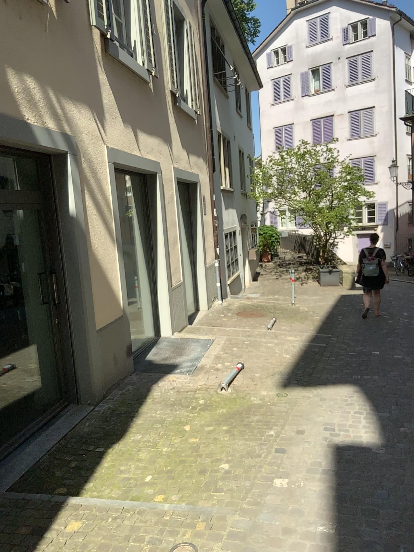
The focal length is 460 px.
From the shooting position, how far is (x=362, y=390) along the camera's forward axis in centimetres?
457

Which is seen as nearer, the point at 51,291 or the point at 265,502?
the point at 265,502

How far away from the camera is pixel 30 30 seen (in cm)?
380

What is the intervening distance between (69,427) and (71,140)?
2644 millimetres

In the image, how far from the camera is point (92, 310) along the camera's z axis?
4629 millimetres

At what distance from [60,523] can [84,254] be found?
250 centimetres

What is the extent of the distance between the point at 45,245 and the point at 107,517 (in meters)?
2.65

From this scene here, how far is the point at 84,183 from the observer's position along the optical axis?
4.57 meters

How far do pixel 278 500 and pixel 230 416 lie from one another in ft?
4.65

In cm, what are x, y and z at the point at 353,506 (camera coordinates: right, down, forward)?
(82, 131, 261)

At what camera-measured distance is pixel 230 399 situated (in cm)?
456

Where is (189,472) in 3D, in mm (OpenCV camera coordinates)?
(-125, 1367, 3182)

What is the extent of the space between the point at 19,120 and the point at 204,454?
115 inches

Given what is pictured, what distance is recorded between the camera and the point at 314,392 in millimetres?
4586

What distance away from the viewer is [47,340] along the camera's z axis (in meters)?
4.62

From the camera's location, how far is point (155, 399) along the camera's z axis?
4.73 metres

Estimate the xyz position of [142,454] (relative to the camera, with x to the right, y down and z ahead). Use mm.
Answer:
(-501, 1381, 3523)

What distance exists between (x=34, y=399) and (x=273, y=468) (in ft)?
8.12

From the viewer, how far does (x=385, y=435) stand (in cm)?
352
